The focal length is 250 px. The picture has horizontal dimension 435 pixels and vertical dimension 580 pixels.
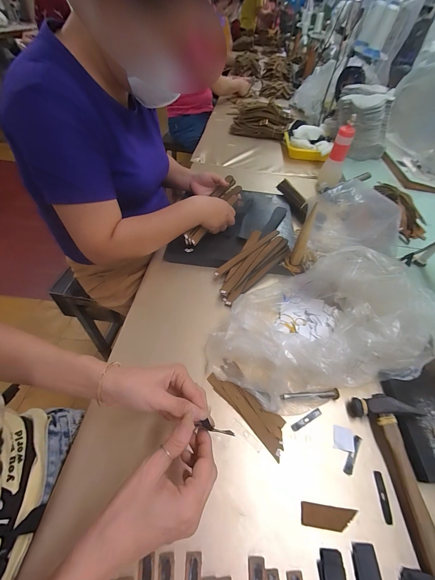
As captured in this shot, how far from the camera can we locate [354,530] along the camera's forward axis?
293 mm

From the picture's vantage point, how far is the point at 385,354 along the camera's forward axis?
1.224ft

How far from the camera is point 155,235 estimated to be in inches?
20.15

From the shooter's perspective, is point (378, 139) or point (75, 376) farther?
point (378, 139)

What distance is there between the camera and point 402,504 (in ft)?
1.009

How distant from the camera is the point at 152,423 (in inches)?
14.34

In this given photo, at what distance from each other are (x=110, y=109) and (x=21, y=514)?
59.6 centimetres

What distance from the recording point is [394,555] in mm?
281

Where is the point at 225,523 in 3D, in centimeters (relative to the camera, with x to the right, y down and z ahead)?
(1.1, 27.3, 29.6)

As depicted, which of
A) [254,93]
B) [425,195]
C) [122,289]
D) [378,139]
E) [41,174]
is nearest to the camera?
[41,174]

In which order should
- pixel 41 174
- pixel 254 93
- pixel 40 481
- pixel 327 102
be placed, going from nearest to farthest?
pixel 40 481, pixel 41 174, pixel 327 102, pixel 254 93

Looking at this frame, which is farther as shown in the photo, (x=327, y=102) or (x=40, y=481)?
(x=327, y=102)

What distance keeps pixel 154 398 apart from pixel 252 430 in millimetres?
165

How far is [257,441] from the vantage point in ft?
1.146

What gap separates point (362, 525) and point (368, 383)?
17.6 cm

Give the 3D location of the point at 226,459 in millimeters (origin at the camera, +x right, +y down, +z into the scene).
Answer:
(13, 226, 336)

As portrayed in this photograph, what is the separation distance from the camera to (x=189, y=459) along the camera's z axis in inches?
11.13

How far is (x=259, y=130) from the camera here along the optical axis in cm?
97.6

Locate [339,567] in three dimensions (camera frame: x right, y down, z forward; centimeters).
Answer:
(13.7, 30.8, 27.4)

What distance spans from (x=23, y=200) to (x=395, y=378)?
7.913 ft

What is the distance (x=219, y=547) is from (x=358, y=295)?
39.4 centimetres

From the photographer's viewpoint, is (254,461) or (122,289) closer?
(254,461)

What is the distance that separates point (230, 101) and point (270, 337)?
133.7cm
